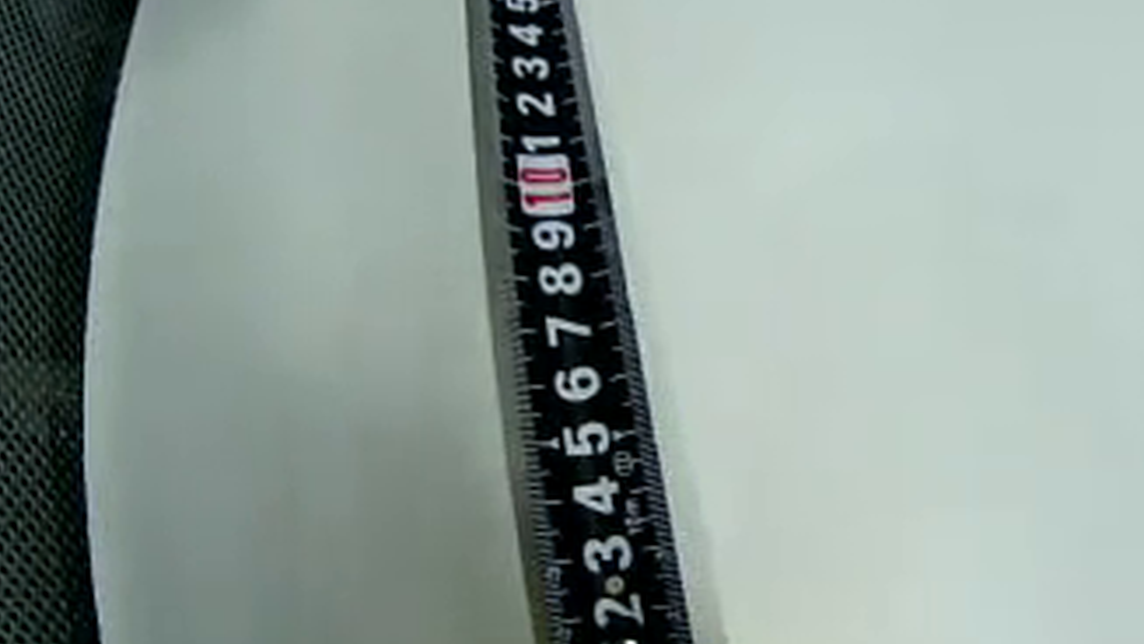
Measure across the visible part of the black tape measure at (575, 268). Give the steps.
Actual size ~ 2.4 cm
Edges: (496, 283), (620, 260)
Size in pixels = sqrt((620 - 496)**2 + (283 - 260)**2) = 126 px
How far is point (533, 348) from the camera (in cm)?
13.2
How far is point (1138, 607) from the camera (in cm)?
12.4
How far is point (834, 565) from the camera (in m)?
0.132
